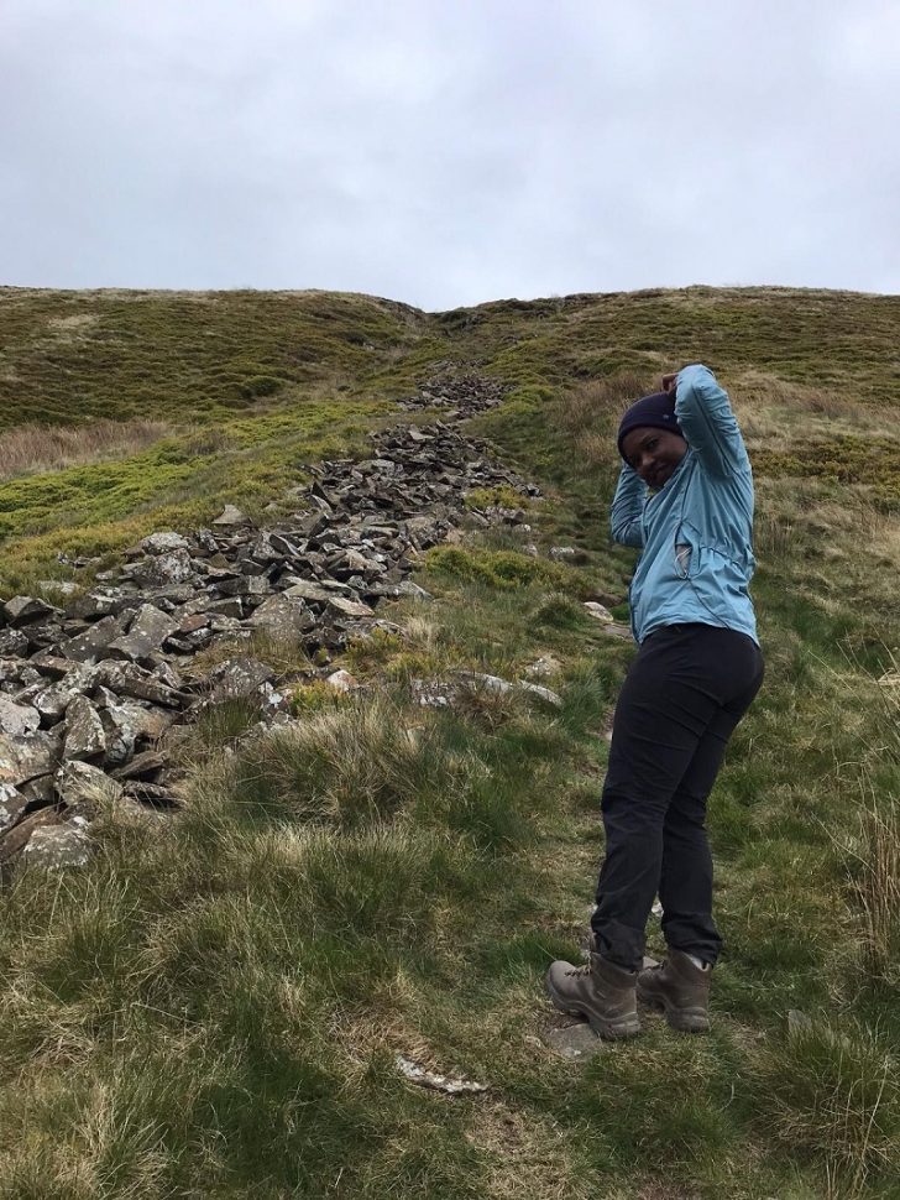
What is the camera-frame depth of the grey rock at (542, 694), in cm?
658.6
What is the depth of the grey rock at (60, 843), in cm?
397.3
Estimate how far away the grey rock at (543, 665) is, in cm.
749.6
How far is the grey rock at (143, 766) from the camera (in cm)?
506.2
